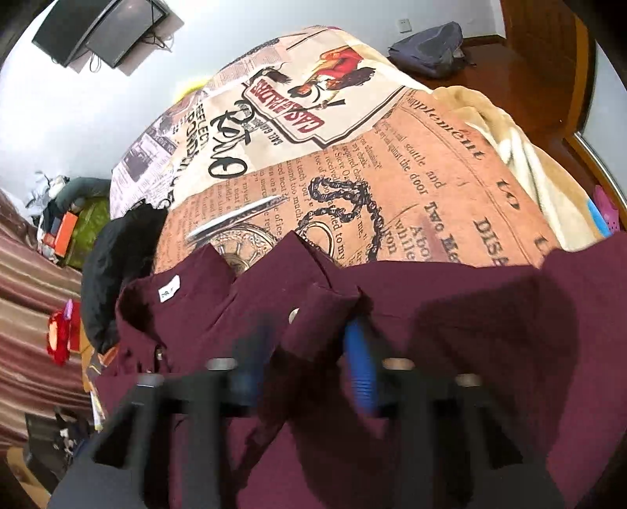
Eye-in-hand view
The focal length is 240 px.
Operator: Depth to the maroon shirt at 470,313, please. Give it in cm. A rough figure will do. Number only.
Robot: 8
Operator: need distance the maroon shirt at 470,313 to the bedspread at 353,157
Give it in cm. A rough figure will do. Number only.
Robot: 20
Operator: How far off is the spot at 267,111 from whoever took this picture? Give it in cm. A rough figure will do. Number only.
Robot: 35
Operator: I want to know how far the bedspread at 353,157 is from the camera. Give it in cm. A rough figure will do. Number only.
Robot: 23
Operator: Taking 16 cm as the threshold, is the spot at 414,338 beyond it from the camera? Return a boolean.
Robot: False
